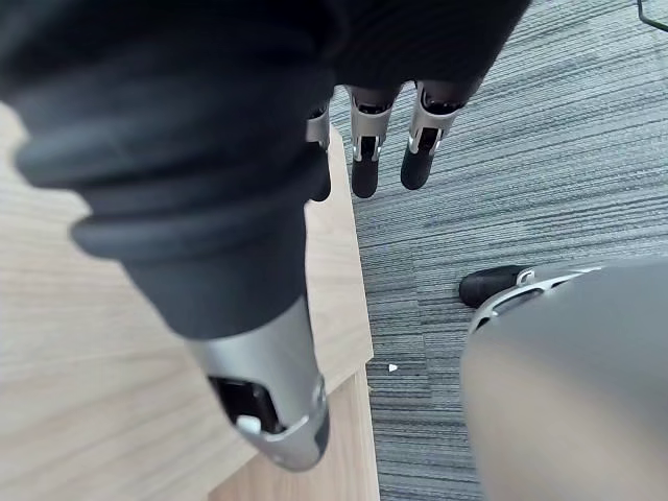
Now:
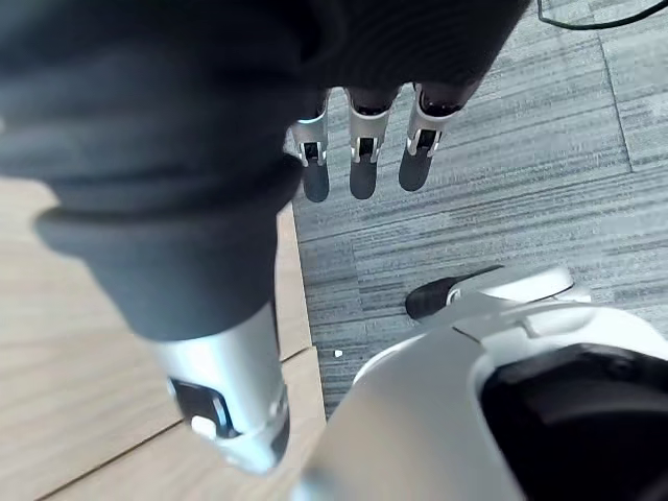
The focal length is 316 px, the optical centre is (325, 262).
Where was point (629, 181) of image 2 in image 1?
out of view
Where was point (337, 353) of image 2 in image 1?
[391, 367]
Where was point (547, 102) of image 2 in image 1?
[639, 104]
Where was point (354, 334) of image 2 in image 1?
[410, 348]
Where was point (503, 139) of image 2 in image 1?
[589, 143]
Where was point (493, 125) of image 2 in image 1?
[577, 128]
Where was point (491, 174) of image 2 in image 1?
[574, 181]
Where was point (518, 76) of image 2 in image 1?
[606, 76]
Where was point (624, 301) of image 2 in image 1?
out of view
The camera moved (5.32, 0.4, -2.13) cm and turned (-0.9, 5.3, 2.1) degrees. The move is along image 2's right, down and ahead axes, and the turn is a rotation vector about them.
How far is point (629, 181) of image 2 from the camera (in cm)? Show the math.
In image 1: out of view, so can't triangulate
Depth by eye ≈ 50.6 cm
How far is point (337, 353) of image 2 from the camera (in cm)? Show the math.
In image 1: (391, 367)
Lens distortion: small
Without the rotation = (391, 367) rotated by (0.9, -5.3, -2.1) degrees = (364, 358)
Disparity in x = 364 − 337 = 27 px
Pixels from centre = 364 − 325 = 39 px
Depth = (focal length × move right − pixels from centre × move ahead) ÷ disparity = (316 × 5.32 − 39 × (-2.13)) ÷ 27 = (1681.12 − (-83.07)) ÷ 27 = 1764.19 ÷ 27 = 65.3 cm
